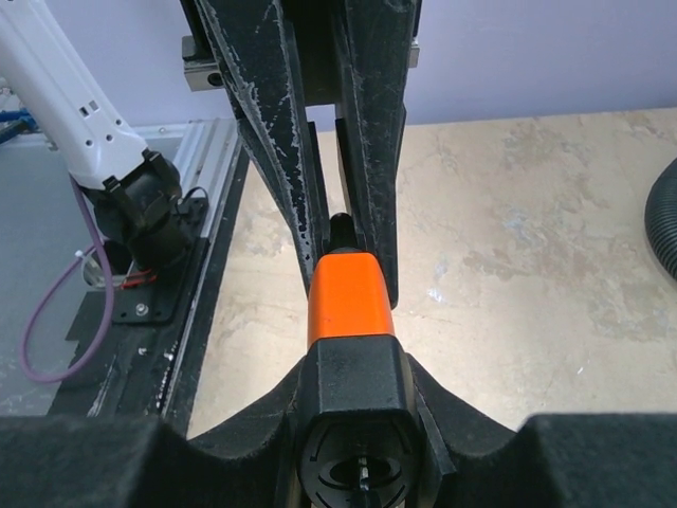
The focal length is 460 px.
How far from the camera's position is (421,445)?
0.07 meters

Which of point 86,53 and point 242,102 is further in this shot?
point 86,53

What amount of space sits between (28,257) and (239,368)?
35.2 cm

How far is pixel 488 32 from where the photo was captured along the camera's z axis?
0.63 metres

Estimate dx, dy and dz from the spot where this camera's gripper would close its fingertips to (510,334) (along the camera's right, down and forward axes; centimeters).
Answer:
(17.1, 4.6, 31.6)

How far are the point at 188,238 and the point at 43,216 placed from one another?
0.25m

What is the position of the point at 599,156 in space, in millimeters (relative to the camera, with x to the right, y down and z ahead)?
(366, -137, 622)

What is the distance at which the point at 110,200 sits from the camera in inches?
18.42

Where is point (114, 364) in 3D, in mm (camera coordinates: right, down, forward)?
(-235, 116, 493)

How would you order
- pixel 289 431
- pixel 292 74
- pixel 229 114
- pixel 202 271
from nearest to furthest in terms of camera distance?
1. pixel 289 431
2. pixel 292 74
3. pixel 202 271
4. pixel 229 114

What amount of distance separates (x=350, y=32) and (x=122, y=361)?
18.99 inches

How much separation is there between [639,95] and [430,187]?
38.8cm

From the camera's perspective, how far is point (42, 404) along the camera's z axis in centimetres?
47.2

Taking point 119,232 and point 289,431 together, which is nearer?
point 289,431

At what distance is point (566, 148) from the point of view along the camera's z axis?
0.64m

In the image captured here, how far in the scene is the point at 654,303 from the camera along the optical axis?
18.22 inches

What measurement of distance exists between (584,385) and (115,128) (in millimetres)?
504

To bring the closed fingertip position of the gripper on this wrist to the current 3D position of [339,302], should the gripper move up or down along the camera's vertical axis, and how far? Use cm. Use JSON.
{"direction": "up", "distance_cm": 2.8}

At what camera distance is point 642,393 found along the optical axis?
0.41 metres

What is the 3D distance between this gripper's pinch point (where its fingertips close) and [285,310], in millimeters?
379

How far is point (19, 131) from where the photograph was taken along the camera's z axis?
2.716ft

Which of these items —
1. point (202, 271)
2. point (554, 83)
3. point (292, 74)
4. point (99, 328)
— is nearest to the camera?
point (292, 74)

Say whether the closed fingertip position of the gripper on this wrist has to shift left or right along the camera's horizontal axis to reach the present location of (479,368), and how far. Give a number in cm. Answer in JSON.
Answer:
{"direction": "right", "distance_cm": 13.3}

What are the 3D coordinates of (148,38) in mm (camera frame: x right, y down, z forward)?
(-274, -311, 678)

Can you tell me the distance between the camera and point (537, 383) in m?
0.42

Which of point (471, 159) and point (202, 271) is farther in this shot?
point (471, 159)

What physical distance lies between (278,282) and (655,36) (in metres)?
0.63
